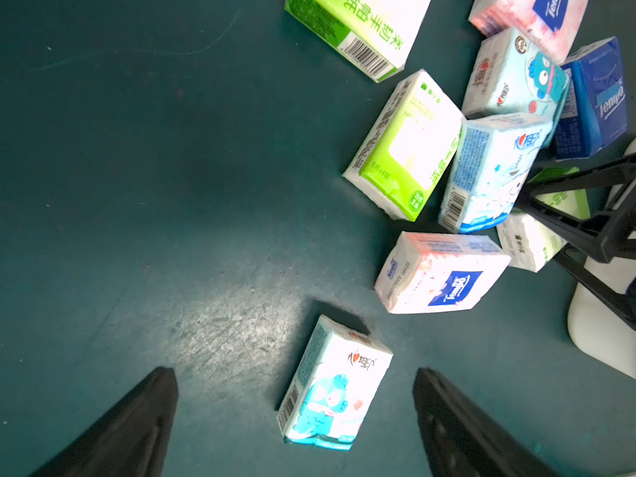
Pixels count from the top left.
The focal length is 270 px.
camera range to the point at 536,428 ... 30.7 cm
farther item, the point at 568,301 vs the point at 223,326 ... the point at 568,301
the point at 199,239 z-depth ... 15.5 cm
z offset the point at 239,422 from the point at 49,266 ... 5.3 cm
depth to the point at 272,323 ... 18.0 cm
